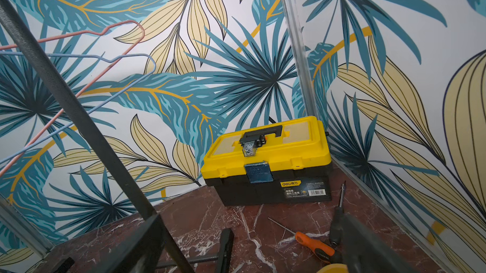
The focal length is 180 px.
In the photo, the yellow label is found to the right of the gripper.
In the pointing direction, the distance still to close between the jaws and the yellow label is 29.8 cm.
